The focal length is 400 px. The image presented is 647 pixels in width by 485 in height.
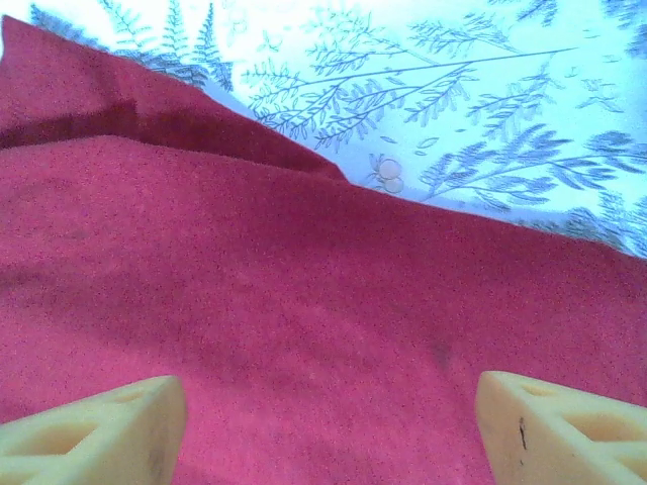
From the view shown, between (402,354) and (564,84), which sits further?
(564,84)

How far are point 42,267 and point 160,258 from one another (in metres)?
0.047

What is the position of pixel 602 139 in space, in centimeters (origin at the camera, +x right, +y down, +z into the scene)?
(12.7, -4.7, 17.9)

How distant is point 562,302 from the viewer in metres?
0.158

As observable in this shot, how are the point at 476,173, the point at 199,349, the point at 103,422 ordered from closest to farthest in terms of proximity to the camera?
the point at 103,422 → the point at 199,349 → the point at 476,173

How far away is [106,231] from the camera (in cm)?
16.0

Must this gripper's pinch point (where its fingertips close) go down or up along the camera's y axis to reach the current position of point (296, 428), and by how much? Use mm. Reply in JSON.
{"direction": "down", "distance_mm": 34}

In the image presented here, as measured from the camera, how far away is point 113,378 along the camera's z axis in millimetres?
150

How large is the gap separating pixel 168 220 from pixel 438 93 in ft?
0.443

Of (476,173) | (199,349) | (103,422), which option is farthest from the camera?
(476,173)

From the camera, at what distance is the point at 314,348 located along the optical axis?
152 mm

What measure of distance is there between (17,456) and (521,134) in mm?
202

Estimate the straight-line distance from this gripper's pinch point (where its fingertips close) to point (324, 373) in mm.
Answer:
58

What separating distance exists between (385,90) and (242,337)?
0.427 feet

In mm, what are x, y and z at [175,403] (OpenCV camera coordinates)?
(-34, 37, 89)

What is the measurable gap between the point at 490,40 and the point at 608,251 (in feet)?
0.360

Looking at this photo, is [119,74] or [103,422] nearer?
[103,422]

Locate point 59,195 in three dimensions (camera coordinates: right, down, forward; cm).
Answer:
(-11.2, -1.9, 16.3)

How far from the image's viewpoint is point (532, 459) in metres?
0.071

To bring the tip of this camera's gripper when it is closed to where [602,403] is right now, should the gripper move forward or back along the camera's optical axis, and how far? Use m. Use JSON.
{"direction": "back", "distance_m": 0.021}

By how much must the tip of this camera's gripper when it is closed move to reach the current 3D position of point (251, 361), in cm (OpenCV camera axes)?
(-3.0, 1.0, 5.7)

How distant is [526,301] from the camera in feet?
0.521

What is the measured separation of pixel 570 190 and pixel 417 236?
78 mm

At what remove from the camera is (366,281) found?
0.158 metres

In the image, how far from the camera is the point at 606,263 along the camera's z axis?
16.0cm

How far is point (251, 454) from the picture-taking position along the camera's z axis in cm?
14.6

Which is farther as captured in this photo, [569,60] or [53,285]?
[569,60]
